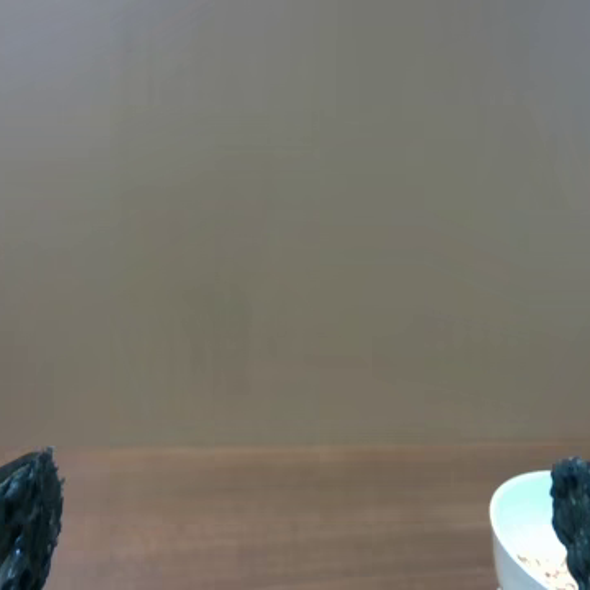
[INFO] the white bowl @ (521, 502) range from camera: 40.3 centimetres
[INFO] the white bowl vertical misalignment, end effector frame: down 24.6 centimetres
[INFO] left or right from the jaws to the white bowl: right
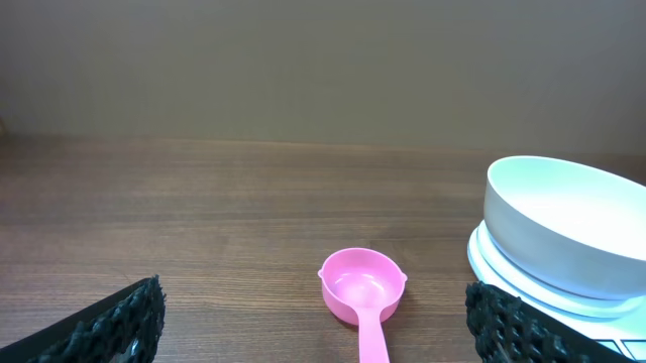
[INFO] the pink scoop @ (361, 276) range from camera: 31.8 centimetres
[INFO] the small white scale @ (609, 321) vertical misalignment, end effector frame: down 15.3 centimetres
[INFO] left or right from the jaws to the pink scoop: right
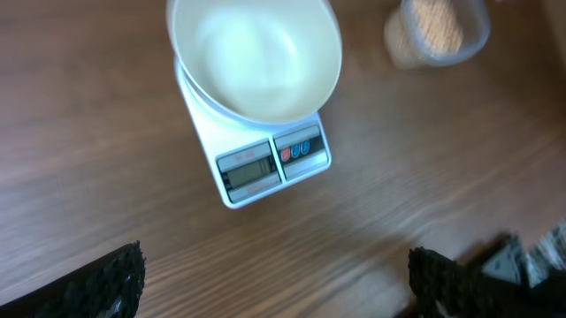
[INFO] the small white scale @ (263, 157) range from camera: 34.1 centimetres
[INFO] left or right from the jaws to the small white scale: left
